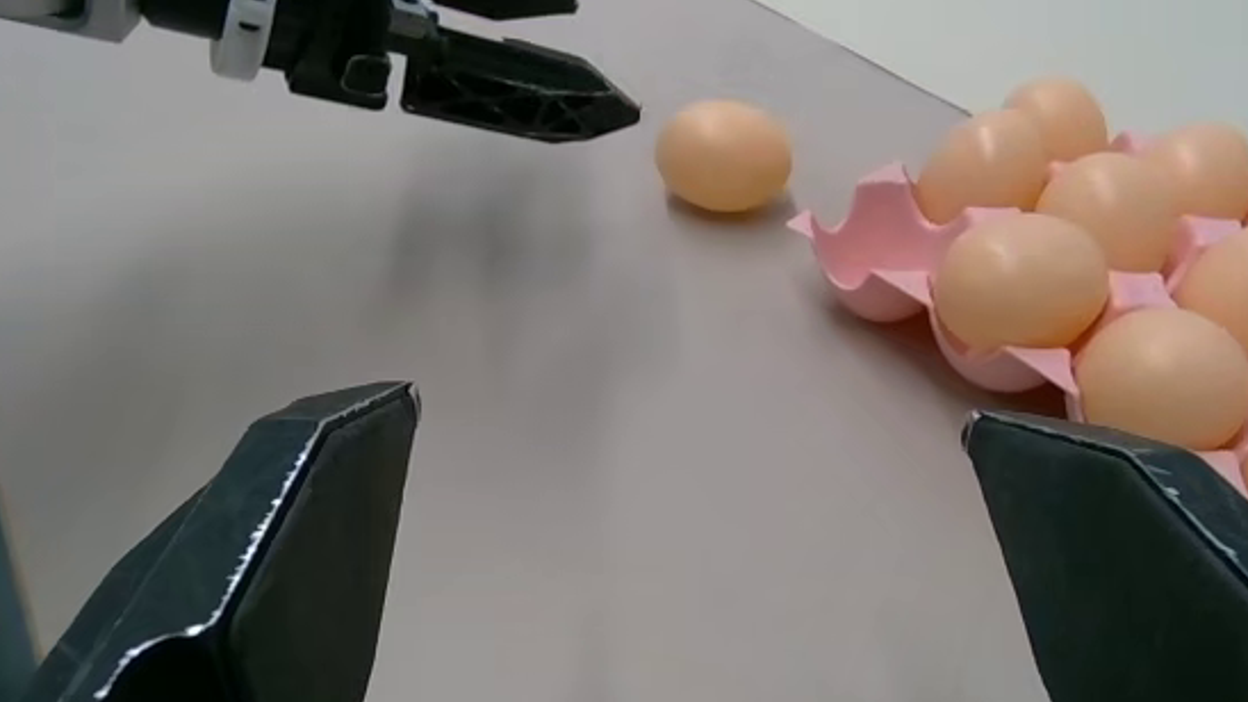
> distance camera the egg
Roughly 12.4 inches from the viewpoint.
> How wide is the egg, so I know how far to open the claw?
Around 1.9 inches, I'd say.
